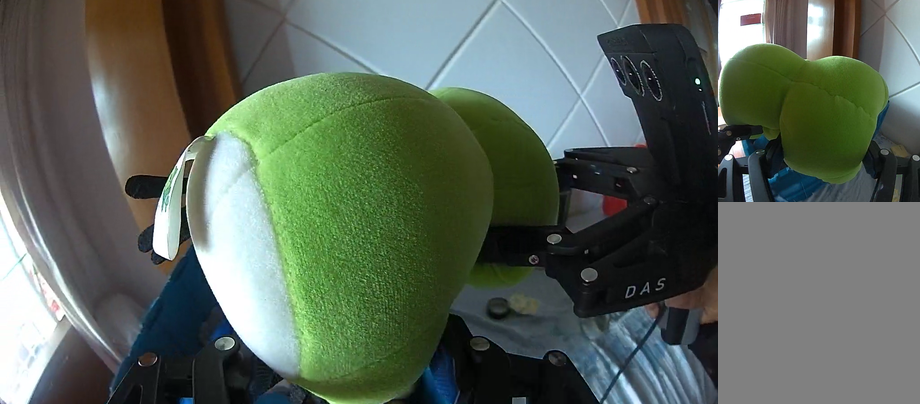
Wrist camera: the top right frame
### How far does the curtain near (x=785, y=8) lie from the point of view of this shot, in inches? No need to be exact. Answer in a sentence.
The distance between the lens and the curtain near (x=785, y=8) is 40 inches.

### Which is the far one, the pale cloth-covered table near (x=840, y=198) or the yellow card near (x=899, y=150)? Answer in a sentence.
Between the pale cloth-covered table near (x=840, y=198) and the yellow card near (x=899, y=150), the one lying at greater depth is the yellow card.

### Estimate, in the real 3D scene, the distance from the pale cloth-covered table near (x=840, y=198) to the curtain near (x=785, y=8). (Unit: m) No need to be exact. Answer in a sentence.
The direct distance between the pale cloth-covered table near (x=840, y=198) and the curtain near (x=785, y=8) works out to 1.72 metres.

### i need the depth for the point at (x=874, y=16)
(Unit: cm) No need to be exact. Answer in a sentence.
Along the camera's viewing axis, the point at (x=874, y=16) is 49 centimetres out.

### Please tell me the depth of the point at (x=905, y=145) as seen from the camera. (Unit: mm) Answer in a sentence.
Measured from the camera, the point at (x=905, y=145) is 544 millimetres away.

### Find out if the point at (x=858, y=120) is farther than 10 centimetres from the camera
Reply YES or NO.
NO

